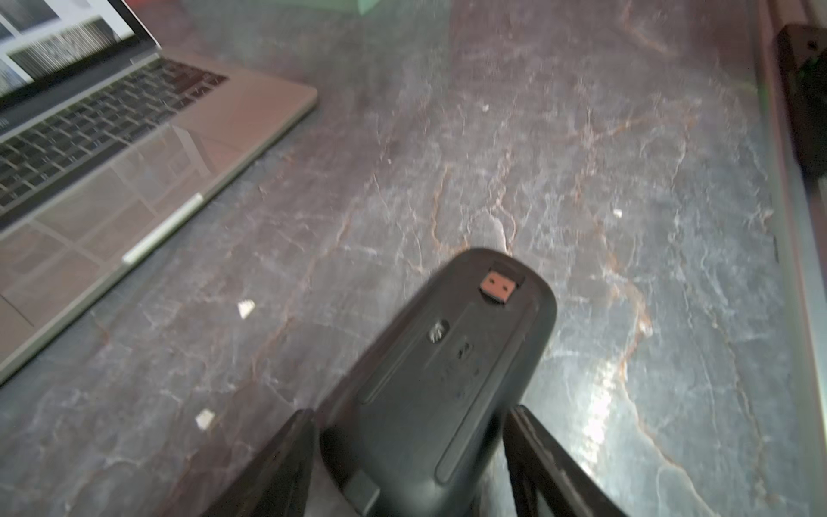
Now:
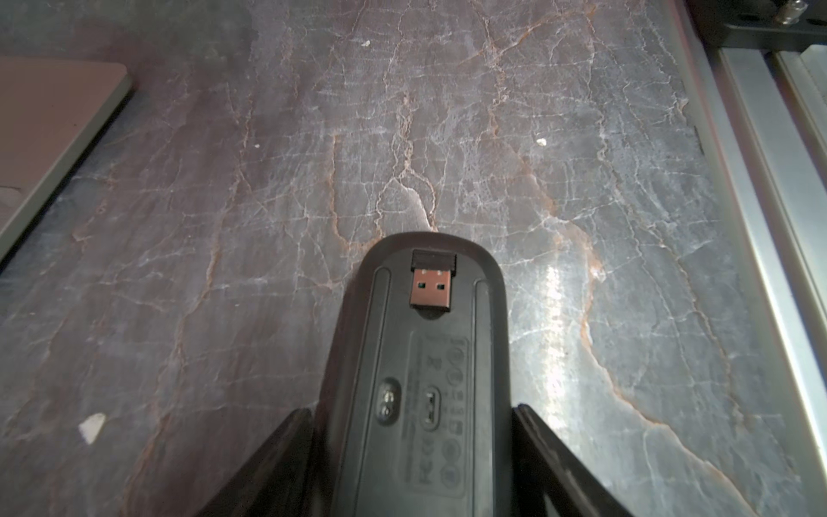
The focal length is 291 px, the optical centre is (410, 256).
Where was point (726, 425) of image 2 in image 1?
[746, 493]
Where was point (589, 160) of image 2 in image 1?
[659, 238]
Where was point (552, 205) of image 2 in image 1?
[616, 264]
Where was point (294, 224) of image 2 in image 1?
[404, 220]
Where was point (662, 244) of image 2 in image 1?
[715, 325]
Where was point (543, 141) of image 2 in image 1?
[619, 213]
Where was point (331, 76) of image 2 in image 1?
[454, 126]
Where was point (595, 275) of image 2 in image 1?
[642, 329]
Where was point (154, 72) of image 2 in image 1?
[331, 97]
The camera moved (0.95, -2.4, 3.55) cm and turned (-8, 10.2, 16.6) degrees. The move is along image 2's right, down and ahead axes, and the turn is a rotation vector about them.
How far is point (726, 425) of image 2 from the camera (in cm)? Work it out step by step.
Same point in image 1: (746, 493)
Lens distortion: small, but non-square pixels can throw off triangulation
Depth ≈ 9.5 cm
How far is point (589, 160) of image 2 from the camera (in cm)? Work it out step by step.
Same point in image 1: (659, 238)
Lens distortion: small
Without the rotation = (659, 238) rotated by (8, -10.2, -16.6) degrees = (568, 144)
Parallax in x = 568 - 589 = -21 px
Pixels from centre = 568 - 410 = 158 px
Depth = (focal length · move right - pixels from centre · move ahead) / parallax = (291 · 0.95 - 158 · 3.55) / (-21) = (276.45 - 560.9) / (-21) = -284.45 / (-21) = 13.5 cm
